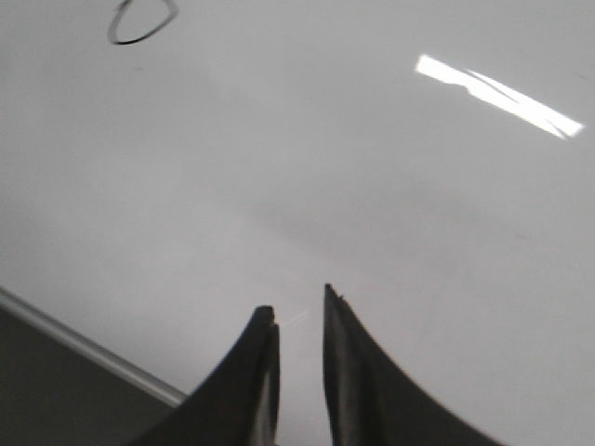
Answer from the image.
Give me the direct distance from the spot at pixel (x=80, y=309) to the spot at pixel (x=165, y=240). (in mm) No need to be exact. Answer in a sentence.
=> The spot at pixel (x=165, y=240) lies at a distance from the spot at pixel (x=80, y=309) of about 123 mm.
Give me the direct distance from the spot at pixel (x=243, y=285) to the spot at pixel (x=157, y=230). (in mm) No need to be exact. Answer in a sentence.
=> The spot at pixel (x=157, y=230) lies at a distance from the spot at pixel (x=243, y=285) of about 84 mm.
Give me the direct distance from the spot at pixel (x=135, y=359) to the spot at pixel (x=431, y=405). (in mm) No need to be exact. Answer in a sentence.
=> The spot at pixel (x=431, y=405) lies at a distance from the spot at pixel (x=135, y=359) of about 402 mm.
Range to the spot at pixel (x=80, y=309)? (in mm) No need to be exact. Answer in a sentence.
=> The camera sees the spot at pixel (x=80, y=309) at a depth of 425 mm.
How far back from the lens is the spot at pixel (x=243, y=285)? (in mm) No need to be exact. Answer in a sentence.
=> The z-distance from the camera to the spot at pixel (x=243, y=285) is 366 mm.
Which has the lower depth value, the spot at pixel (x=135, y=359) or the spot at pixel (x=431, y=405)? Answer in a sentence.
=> Depth-wise, of the spot at pixel (x=135, y=359) and the spot at pixel (x=431, y=405), the nearer is the spot at pixel (x=431, y=405).
